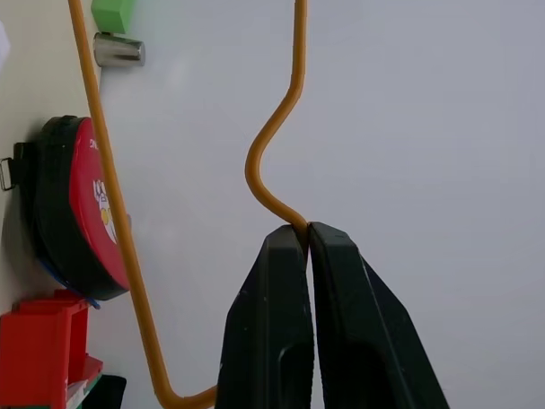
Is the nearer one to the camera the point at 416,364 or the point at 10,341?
the point at 416,364

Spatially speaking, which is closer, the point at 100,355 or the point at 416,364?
the point at 416,364

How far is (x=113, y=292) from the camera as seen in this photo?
16.72 inches

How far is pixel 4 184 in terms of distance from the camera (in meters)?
0.373

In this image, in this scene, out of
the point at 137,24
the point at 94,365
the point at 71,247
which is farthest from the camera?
the point at 137,24

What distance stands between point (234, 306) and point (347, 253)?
0.027 m

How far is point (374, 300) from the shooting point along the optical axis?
65 millimetres

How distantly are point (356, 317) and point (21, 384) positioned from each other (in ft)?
1.512

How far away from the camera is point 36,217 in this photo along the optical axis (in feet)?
1.211

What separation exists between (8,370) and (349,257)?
45.9 cm

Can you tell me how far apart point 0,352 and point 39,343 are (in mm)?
41

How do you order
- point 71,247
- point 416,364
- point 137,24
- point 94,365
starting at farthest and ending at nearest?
point 137,24 → point 94,365 → point 71,247 → point 416,364

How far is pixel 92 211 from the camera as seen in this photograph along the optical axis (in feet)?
1.330

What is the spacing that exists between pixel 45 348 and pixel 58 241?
4.81 inches

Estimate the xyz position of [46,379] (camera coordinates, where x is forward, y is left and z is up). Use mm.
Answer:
(378, 247, -192)

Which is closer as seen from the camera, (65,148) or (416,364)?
(416,364)

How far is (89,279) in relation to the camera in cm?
38.9

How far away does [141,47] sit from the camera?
65.0cm

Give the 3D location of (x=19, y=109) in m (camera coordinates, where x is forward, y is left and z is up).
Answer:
(0.400, 0.294, 0.110)

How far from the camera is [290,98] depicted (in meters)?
0.109

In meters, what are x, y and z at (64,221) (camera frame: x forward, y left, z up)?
(0.366, 0.220, -0.018)

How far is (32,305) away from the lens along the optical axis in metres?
0.399
